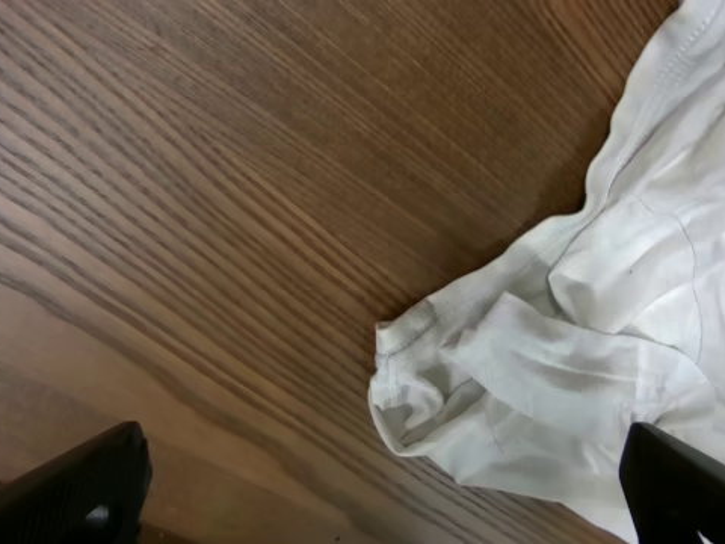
L/R offset to the cloth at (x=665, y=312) from the tips? Measure in inches. Leave out the unit. Count right as positive. 5.5
What's the depth to the cloth? Measure in inches. Leave out the unit. 9.6
